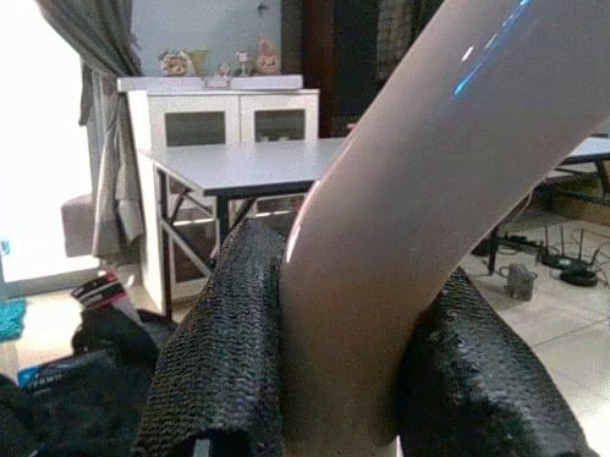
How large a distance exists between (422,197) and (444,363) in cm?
2.1

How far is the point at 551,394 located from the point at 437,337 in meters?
0.01

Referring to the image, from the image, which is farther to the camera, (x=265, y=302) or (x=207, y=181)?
(x=207, y=181)

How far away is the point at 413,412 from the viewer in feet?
0.22

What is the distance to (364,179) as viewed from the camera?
6.3 cm

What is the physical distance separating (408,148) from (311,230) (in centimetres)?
1.7

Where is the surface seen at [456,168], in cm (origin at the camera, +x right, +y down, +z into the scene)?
(1.8, -0.7, 6.1)

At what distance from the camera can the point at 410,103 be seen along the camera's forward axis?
0.06 metres

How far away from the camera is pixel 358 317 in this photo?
6.6cm

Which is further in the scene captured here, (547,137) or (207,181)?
(207,181)

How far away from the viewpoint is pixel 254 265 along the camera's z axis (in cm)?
7.2

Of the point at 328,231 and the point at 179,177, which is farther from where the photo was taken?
the point at 179,177

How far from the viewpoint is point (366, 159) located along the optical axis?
0.06 m

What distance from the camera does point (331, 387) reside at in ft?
0.23

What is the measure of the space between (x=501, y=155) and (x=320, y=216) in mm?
24

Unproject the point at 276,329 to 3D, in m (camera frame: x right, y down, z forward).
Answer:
(-0.004, 0.013, 0.064)

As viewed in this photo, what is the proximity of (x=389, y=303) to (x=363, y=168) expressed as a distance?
1.8 centimetres

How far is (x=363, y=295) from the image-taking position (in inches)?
2.56

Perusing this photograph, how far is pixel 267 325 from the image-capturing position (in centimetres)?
6.2

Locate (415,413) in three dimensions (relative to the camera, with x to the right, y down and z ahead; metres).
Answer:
(0.015, 0.025, 0.068)
